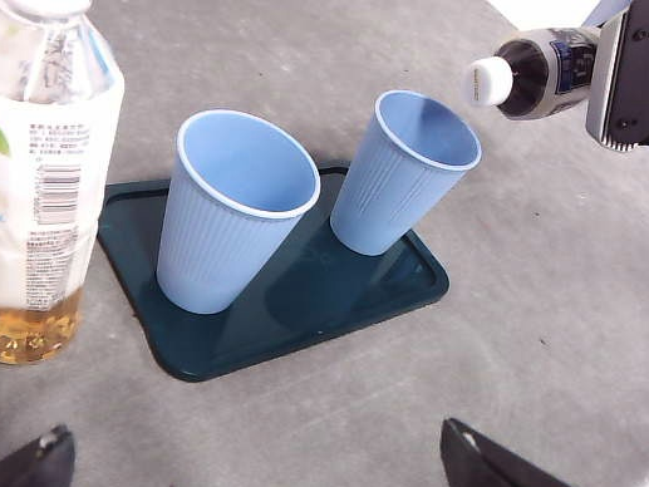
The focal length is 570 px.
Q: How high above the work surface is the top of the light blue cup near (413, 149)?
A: The top of the light blue cup near (413, 149) is 110mm above the work surface.
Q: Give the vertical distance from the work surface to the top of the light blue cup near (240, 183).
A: Measured up from the work surface, the highest point of the light blue cup near (240, 183) is at 111mm.
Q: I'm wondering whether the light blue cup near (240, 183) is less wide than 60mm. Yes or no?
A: No
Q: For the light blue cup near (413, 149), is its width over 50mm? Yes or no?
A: Yes
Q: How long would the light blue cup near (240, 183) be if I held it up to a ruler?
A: The true length of the light blue cup near (240, 183), not its pixel size, is 121mm.
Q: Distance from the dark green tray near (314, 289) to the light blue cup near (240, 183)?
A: The estimated distance from the dark green tray near (314, 289) to the light blue cup near (240, 183) is 106mm.
